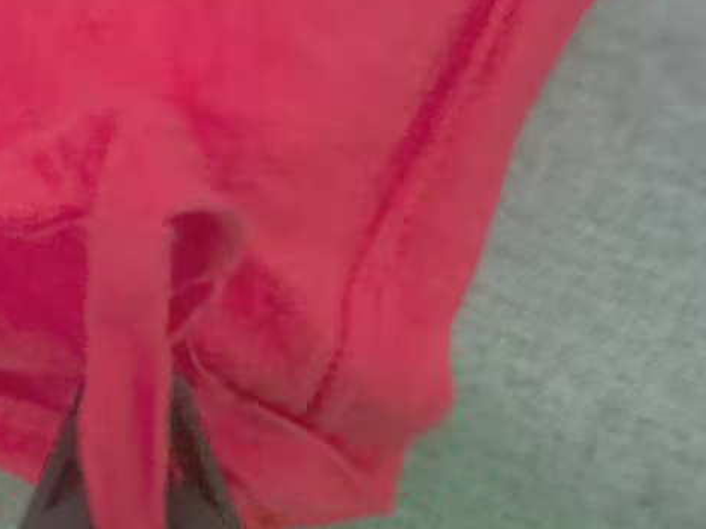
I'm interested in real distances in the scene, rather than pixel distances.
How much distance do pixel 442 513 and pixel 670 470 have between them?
0.107ft

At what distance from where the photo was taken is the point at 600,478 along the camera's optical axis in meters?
0.125

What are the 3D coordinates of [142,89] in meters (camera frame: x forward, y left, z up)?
(0.117, 0.033, 0.028)

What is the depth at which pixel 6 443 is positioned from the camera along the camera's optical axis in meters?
0.112

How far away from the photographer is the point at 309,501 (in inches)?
4.49

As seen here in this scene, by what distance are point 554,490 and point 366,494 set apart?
28mm

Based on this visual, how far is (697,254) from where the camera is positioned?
0.426 ft

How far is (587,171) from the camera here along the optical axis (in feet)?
0.424

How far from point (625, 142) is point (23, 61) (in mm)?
97

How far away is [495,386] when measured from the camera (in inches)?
4.91

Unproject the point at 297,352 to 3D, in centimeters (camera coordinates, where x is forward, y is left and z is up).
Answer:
(11.1, 0.8, -1.3)

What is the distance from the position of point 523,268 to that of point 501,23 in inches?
1.46

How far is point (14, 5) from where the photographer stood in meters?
0.118

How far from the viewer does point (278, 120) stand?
11.5cm

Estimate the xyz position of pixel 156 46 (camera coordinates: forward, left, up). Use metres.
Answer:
(0.118, 0.031, 0.036)

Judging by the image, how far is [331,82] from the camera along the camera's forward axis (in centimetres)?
11.7

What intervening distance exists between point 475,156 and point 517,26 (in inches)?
0.79

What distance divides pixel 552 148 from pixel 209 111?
0.053 metres
